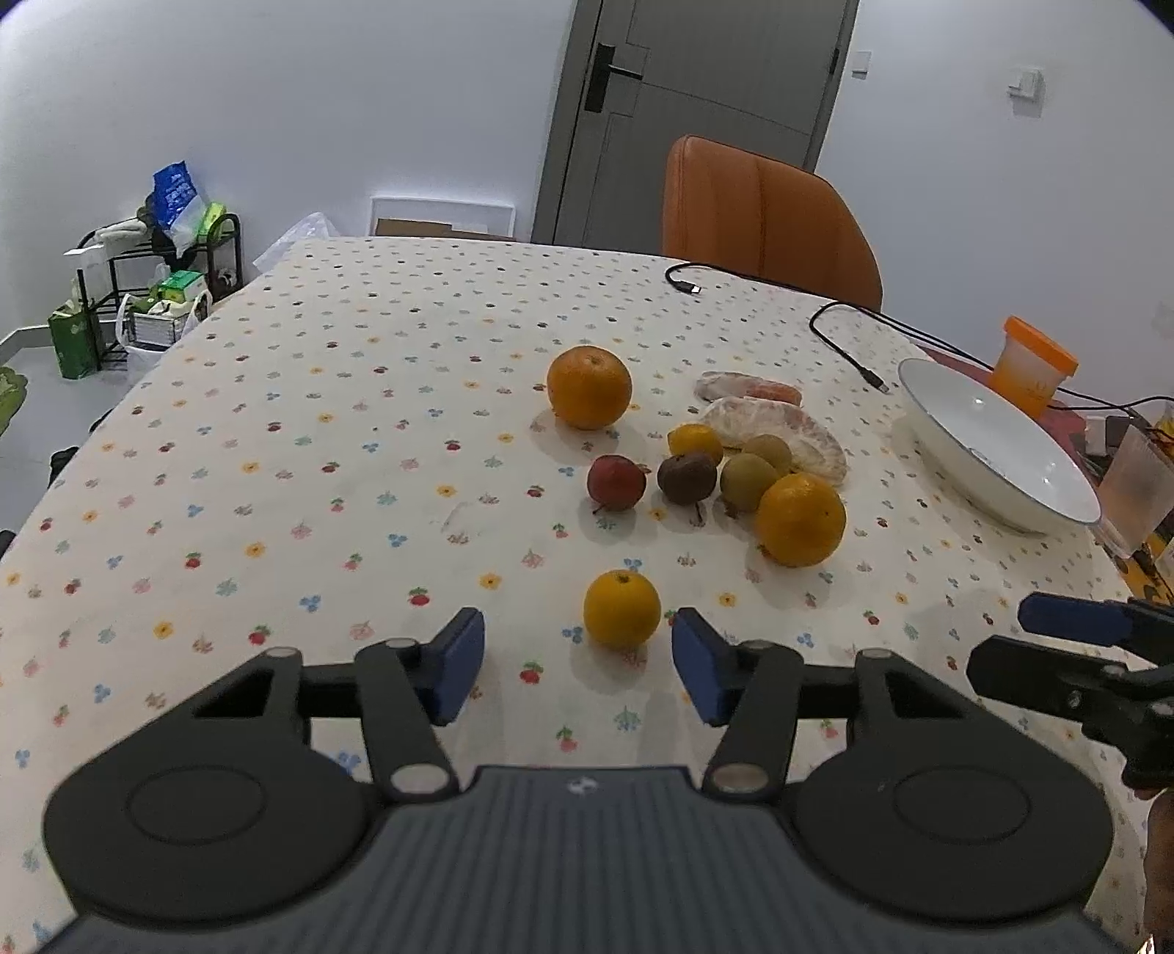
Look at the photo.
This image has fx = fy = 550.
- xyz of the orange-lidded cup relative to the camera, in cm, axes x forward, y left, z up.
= (42.6, -48.3, 13.2)
